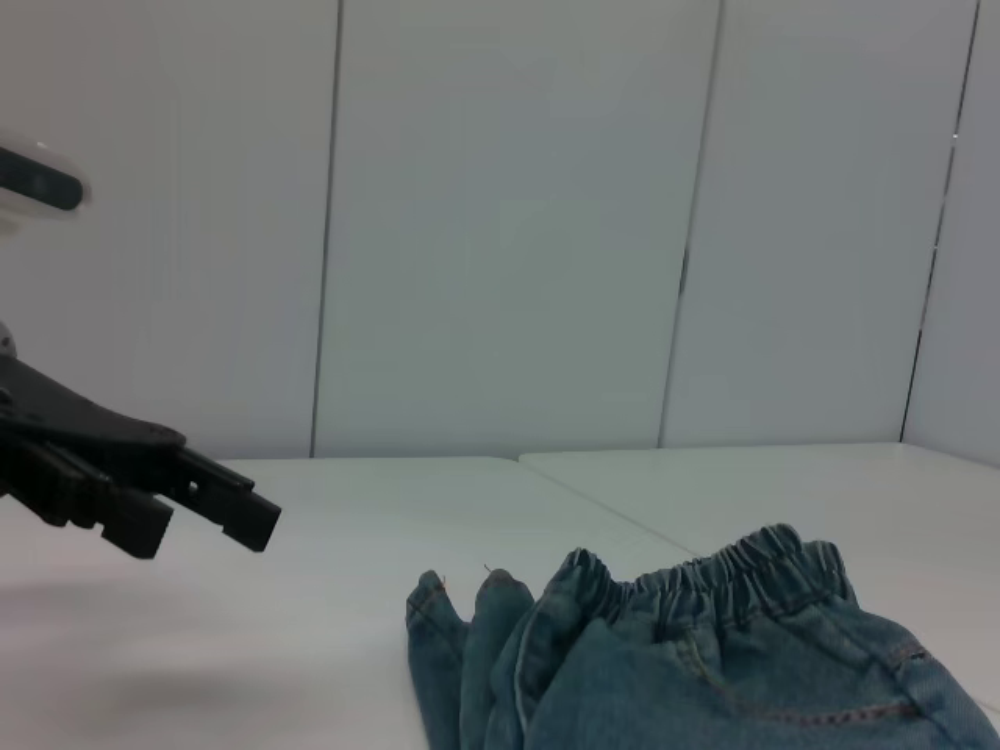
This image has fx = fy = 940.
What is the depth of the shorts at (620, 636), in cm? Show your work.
True span ≈ 23.7 cm
Edges: (407, 636), (914, 636)
Span in the image = 914 − 407 = 507 px
Distance = focal length × true span / span in the image = 940 × 23.7 / 507 = 43.9 cm
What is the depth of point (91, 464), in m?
0.388
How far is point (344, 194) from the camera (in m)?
0.824
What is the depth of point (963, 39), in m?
1.108
